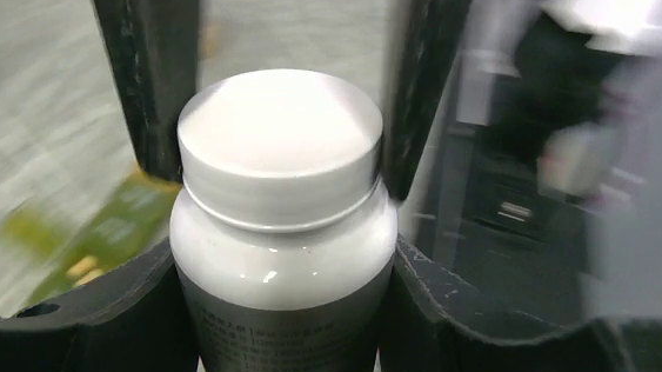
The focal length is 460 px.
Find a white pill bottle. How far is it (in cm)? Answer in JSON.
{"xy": [282, 237], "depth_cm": 8.3}
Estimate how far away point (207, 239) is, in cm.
8.7
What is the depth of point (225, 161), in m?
0.077
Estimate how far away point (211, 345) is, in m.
0.102
